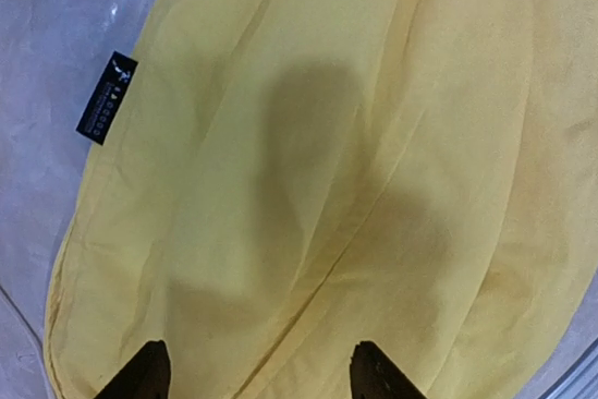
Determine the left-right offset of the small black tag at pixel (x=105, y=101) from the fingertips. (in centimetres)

6.5 cm to the left

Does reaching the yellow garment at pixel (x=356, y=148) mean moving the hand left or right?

right

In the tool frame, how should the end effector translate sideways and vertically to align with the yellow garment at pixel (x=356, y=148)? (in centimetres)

3.6 cm to the right, 3.7 cm up

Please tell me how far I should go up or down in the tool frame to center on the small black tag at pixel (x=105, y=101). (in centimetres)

5.2 cm up

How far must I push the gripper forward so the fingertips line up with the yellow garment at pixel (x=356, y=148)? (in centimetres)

6.6 cm

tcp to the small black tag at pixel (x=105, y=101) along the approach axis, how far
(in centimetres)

8.1 cm

